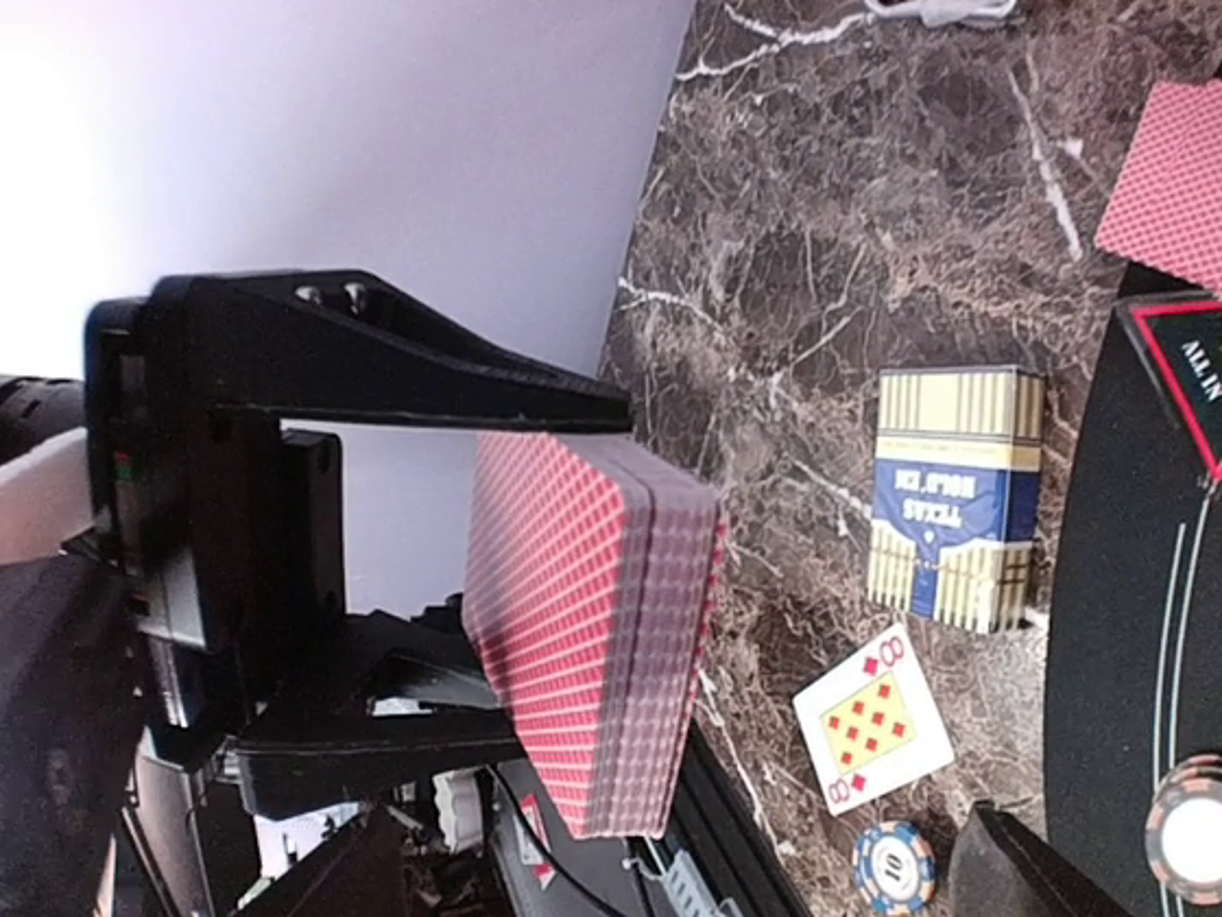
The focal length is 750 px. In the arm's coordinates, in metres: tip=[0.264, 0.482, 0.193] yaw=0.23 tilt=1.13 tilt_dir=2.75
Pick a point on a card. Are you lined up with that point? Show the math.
Card: at (869, 719)
Going straight down, the gripper lands at: (1194, 686)
Error right in the picture ≈ -0.150 m
Error up in the picture ≈ -0.028 m
Picture right, in the arm's axes = (cos(yaw), sin(yaw)) = (cos(0.23), sin(0.23)) = (0.974, 0.228)
Picture up, in the arm's axes = (-sin(yaw), cos(yaw)) = (-0.228, 0.974)
Move = error right × picture right + error up × picture up = -0.150 × (0.974, 0.228) + (-0.028) × (-0.228, 0.974) = (-0.140, -0.061) m
Target = tip + move = (0.264, 0.482) + (-0.140, -0.061) = (0.124, 0.421) m
Length of the move = √((-0.140)² + (-0.061)²) = 0.153 m
Lined up (within 0.02 m)? 0.153 ≥ 0.02, so no
